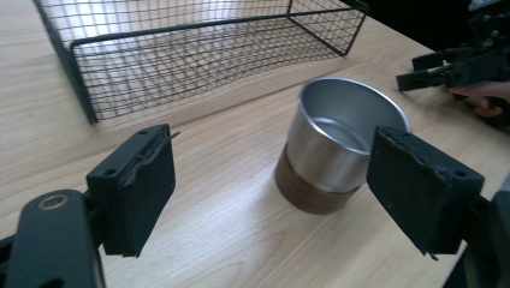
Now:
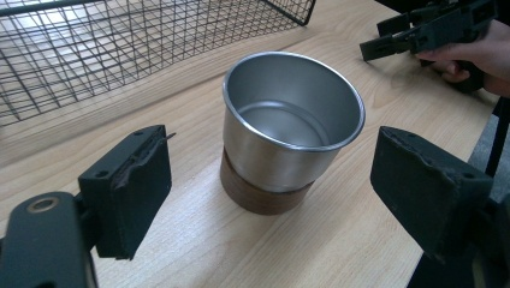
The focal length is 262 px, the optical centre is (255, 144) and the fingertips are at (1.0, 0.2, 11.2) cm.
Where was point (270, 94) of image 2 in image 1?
[325, 111]
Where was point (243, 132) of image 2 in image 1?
[311, 134]
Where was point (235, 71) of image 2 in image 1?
[306, 90]
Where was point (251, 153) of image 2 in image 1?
[315, 152]
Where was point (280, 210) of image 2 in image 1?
[327, 211]
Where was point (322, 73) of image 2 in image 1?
[373, 97]
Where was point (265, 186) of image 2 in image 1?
[319, 185]
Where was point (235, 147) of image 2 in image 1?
[301, 148]
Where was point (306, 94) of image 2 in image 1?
[356, 113]
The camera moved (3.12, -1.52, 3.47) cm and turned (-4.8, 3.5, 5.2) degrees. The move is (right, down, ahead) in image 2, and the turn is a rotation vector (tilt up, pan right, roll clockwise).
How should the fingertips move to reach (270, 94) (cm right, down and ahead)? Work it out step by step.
Match in image 1: (325, 111)
Lens distortion: small
With the camera's turn undone = (325, 111) rotated by (4.8, -3.5, -5.2) degrees = (305, 84)
Parallax in x = 305 − 270 = 35 px
Pixels from centre = 305 − 255 = 50 px
Depth = (focal length × move right − pixels from centre × move ahead) / parallax = (262 × 3.12 − 50 × 3.47) / 35 = (817.44 − 173.5) / 35 = 643.94 / 35 = 18.4 cm
Right of the camera = (x − centre x) × depth / focal length = (270 − 255) × 18.4 / 262 = 1.1 cm
Down from the camera = (y − centre y) × depth / focal length = (94 − 144) × 18.4 / 262 = -3.5 cm
From the fingertips = (right, down, depth) − fingertips = (1.1, -3.5, 18.4) − (1.0, 0.2, 11.2) = (0.1, -3.7, 7.2) cm
Would closing now pinch that exact spot? no
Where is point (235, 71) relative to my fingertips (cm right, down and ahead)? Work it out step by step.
Match in image 1: (306, 90)
Lens distortion: small
With the camera's turn undone = (306, 90) rotated by (4.8, -3.5, -5.2) degrees = (284, 64)
Parallax in x = 284 − 235 = 49 px
Pixels from centre = 284 − 255 = 29 px
Depth = (focal length × move right − pixels from centre × move ahead) / parallax = (262 × 3.12 − 29 × 3.47) / 49 = (817.44 − 100.63) / 49 = 716.81 / 49 = 14.6 cm
Right of the camera = (x − centre x) × depth / focal length = (235 − 255) × 14.6 / 262 = -1.1 cm
Down from the camera = (y − centre y) × depth / focal length = (71 − 144) × 14.6 / 262 = -4.1 cm
From the fingertips = (right, down, depth) − fingertips = (-1.1, -4.1, 14.6) − (1.0, 0.2, 11.2) = (-2.1, -4.3, 3.4) cm
Would closing now pinch that exact spot? no
